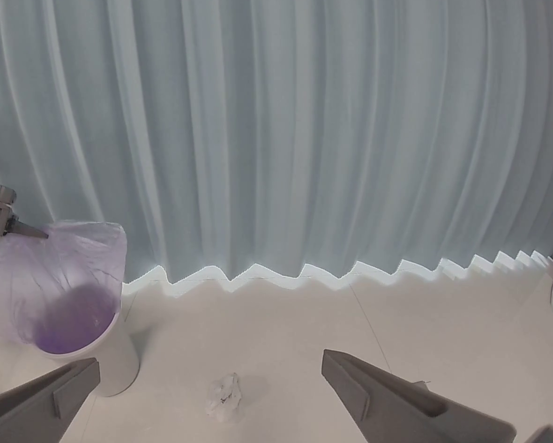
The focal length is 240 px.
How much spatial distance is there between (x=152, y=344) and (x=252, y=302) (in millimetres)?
347

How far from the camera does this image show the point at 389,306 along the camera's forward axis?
0.817 metres

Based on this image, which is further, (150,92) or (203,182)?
(203,182)

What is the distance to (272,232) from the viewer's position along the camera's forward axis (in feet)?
2.742

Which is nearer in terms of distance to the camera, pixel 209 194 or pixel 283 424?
pixel 283 424

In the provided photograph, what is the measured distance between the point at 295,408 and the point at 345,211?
590mm

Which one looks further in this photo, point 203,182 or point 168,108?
point 203,182

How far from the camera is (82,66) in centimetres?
46.4

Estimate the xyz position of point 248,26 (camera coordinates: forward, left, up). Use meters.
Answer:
(0.515, 0.041, 0.480)

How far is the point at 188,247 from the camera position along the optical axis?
80.6cm

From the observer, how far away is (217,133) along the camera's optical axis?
2.124 ft

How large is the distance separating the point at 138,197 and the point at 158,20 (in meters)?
0.539

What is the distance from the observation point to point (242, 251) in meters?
0.848

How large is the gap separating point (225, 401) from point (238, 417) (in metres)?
0.050

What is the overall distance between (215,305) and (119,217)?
43.6cm

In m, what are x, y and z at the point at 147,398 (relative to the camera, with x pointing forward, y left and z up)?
(0.447, 0.295, -0.438)

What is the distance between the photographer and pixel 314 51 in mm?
560

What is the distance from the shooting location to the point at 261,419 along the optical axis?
0.455 m

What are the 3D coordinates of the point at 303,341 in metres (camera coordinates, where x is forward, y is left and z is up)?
(0.666, -0.091, -0.342)

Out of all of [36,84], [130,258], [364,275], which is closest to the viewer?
[36,84]

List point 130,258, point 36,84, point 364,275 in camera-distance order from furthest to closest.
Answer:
1. point 364,275
2. point 130,258
3. point 36,84

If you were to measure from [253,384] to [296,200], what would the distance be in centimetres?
53.7

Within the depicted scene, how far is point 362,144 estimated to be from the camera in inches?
27.72
